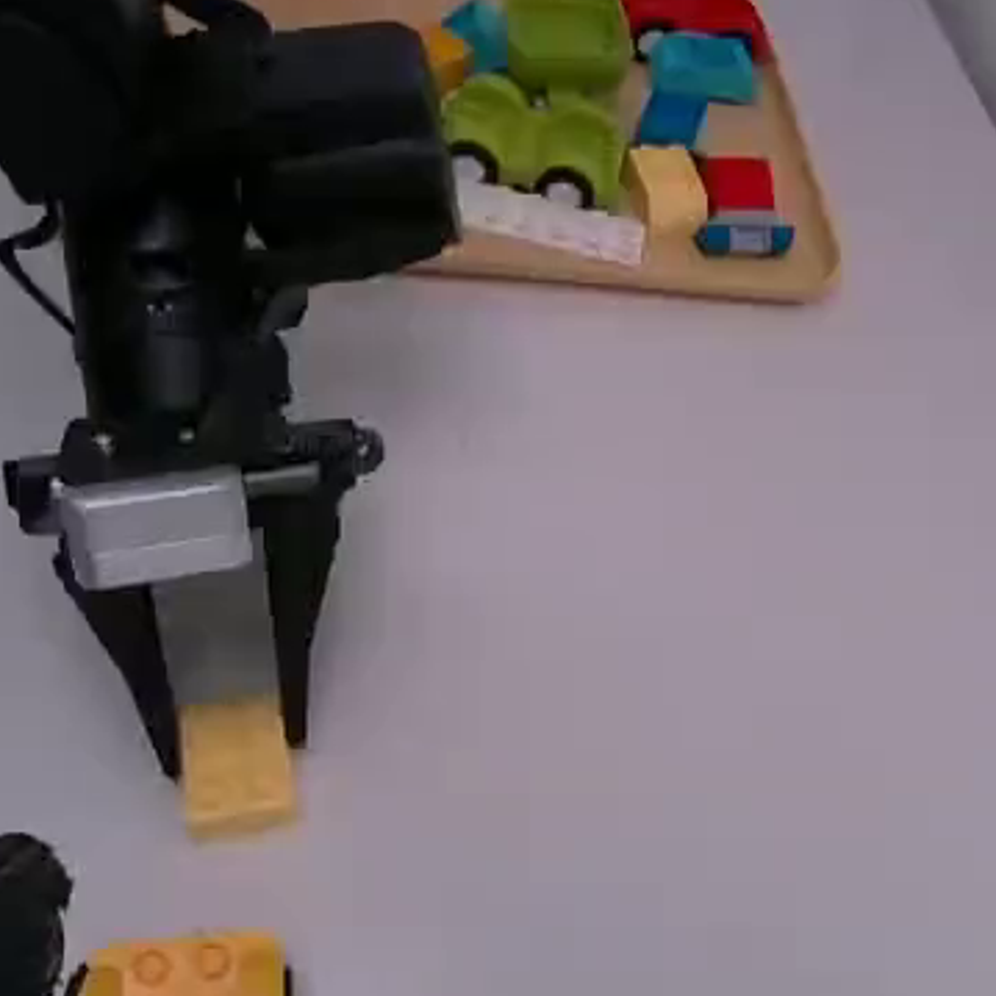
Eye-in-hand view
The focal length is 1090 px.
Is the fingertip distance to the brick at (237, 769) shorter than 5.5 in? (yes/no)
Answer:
No
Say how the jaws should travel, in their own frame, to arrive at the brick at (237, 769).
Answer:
4.2 in to the left, 5.9 in down, 7.7 in forward
